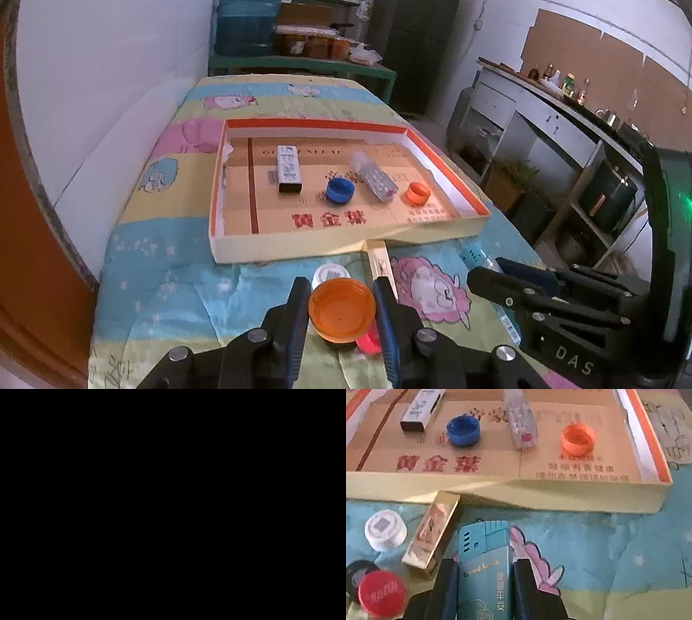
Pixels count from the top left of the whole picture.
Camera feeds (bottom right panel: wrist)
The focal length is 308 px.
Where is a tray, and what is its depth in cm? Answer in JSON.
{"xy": [489, 491], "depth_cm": 21.2}
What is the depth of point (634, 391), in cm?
26.8
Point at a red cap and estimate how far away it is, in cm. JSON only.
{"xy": [380, 594], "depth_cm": 16.7}
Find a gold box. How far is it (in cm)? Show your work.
Position in the image: (433, 536)
Endpoints: (420, 523), (449, 538)
Size in pixels = √((449 − 420)² + (538 − 523)²) = 33 px
Actual size ≈ 2.1 cm
Depth = focal length × actual size / size in pixels = 308 × 2.1 / 33 = 19.6 cm
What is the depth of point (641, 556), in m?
0.187
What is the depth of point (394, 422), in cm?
30.8
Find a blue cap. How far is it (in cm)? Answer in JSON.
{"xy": [464, 432], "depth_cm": 28.0}
